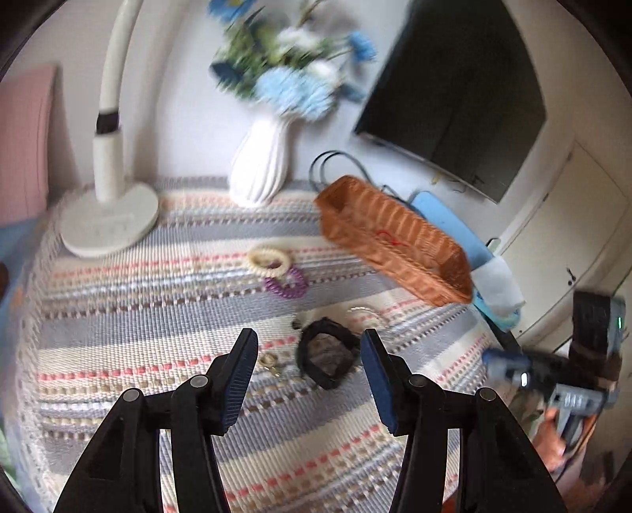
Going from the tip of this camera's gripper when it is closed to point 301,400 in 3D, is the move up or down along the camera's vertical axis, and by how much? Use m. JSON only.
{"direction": "down", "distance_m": 0.089}

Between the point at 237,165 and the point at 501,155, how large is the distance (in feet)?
2.82

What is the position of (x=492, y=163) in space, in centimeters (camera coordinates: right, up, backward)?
(61.5, 36.1, -59.7)

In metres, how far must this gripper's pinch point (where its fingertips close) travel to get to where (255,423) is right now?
0.12

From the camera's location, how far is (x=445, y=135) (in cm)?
42.6

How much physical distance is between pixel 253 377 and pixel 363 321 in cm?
15.7

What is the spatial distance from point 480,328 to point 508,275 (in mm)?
125

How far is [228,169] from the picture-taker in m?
0.41

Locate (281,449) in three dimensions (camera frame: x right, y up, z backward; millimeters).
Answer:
(-25, -154, -166)

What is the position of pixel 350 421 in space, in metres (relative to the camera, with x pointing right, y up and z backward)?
(0.039, -0.149, -0.204)

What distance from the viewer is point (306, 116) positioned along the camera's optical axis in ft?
0.90

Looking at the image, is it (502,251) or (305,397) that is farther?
(502,251)

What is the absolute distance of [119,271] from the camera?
0.21m

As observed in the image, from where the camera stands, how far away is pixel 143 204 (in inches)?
10.73

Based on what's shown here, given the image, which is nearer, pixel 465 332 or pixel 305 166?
pixel 465 332

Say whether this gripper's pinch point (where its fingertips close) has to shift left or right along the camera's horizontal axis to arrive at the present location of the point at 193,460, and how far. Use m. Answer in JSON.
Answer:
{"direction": "left", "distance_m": 0.030}

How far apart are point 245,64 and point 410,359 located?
0.45m

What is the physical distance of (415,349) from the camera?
0.30 m

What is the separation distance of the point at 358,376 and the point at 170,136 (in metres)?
0.44

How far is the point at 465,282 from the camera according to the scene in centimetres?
35.4

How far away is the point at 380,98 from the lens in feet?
1.02

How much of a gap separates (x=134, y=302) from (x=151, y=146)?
0.27 metres

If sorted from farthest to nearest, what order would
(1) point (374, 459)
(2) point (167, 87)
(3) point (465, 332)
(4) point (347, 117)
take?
(4) point (347, 117)
(3) point (465, 332)
(2) point (167, 87)
(1) point (374, 459)

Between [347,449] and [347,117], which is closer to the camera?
[347,449]

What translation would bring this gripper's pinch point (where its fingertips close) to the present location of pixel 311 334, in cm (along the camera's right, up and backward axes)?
(0.0, -3.0, -10.6)

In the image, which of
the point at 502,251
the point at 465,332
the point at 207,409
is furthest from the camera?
the point at 502,251

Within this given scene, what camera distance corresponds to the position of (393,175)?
61.9 centimetres
